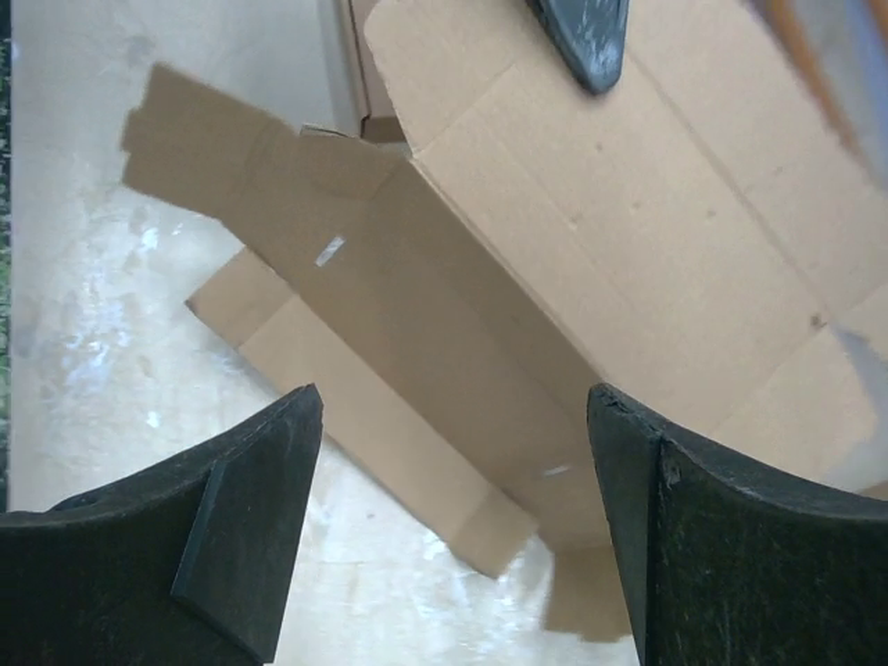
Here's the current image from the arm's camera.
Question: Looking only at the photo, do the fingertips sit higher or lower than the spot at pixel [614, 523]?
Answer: higher

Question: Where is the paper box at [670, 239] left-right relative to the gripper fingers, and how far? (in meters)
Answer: 0.090 right

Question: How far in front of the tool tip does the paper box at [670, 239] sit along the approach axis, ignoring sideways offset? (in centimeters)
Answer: 8.9

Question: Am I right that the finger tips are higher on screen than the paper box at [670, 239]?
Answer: no

